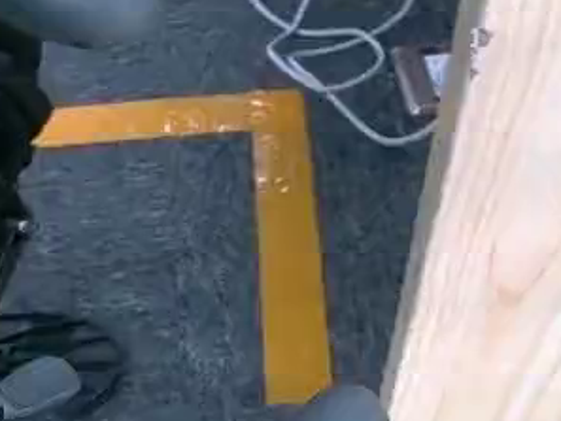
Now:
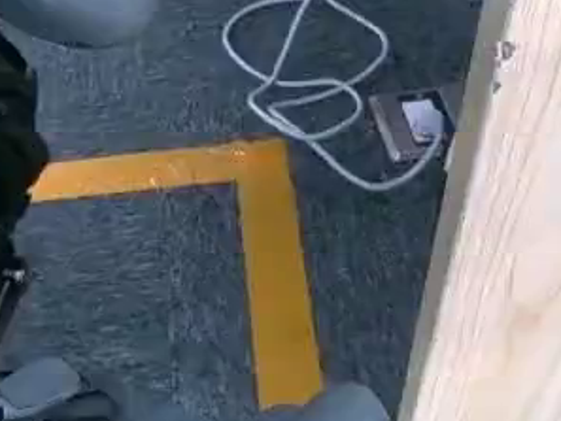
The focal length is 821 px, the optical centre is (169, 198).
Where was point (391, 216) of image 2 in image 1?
[406, 171]
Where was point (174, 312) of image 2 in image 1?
[184, 261]
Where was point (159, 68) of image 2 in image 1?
[179, 14]
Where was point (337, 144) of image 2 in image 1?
[355, 96]
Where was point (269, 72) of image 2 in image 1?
[290, 20]
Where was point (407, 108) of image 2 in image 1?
[429, 61]
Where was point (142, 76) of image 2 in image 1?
[161, 21]
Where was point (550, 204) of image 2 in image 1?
[531, 191]
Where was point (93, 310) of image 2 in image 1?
[104, 257]
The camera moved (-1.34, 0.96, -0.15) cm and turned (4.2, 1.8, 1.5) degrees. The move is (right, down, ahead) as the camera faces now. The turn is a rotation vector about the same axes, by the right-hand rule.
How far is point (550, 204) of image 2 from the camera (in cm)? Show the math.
Match in image 1: (531, 191)
Lens distortion: small
With the camera's turn undone = (531, 191) rotated by (-4.2, -1.8, -1.5) degrees = (502, 242)
Parallax in x = 502 − 550 = -48 px
Pixels from centre = 502 − 169 = 333 px
Depth = (focal length × move right − pixels from centre × move ahead) ÷ parallax = (821 × (-1.34) − 333 × (-0.15)) ÷ (-48) = (-1100.14 − (-49.95)) ÷ (-48) = -1050.19 ÷ (-48) = 21.9 cm
